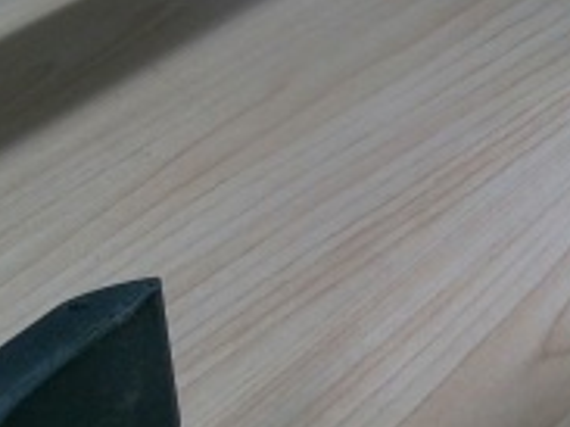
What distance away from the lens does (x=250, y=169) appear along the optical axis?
20.2 cm

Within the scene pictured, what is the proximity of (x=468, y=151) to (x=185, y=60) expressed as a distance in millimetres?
123

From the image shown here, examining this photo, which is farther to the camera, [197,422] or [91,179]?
[91,179]

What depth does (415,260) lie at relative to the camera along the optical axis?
0.157 m

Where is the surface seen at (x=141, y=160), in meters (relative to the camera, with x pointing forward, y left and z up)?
(0.223, 0.042, 0.016)

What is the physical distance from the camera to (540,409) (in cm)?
12.0

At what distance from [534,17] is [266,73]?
0.298 ft

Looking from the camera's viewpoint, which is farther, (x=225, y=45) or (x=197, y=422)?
(x=225, y=45)

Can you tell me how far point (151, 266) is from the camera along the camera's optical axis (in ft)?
0.610

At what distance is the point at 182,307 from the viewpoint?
0.172 meters

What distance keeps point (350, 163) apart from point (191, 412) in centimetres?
8.0

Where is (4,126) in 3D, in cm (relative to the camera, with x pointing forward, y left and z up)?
(26.5, 9.6, 3.0)

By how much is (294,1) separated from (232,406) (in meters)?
0.174

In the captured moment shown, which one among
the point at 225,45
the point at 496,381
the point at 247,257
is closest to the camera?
the point at 496,381

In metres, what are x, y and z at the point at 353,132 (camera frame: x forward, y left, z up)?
(0.200, -0.021, 0.023)

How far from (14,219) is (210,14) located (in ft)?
0.370

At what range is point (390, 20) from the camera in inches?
9.40

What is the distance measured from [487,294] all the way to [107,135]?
146 millimetres

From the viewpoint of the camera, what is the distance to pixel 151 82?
0.256 meters

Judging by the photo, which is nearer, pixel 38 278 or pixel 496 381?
pixel 496 381

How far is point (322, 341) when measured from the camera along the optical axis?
0.150m

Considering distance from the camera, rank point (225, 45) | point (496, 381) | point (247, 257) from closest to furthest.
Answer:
1. point (496, 381)
2. point (247, 257)
3. point (225, 45)

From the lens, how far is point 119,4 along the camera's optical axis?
0.313 metres
